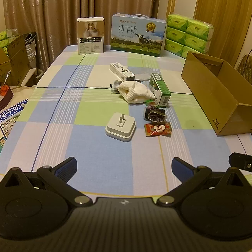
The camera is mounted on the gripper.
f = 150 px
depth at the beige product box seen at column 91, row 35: 589 millimeters
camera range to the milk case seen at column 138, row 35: 632 millimeters
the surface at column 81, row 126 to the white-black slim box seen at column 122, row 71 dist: 271 millimeters
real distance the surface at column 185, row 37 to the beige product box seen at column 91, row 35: 514 millimeters
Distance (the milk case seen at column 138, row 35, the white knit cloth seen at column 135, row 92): 430 millimeters
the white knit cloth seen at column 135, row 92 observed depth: 408 millimeters
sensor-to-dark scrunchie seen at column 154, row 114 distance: 361 millimeters
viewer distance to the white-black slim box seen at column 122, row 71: 509 millimeters
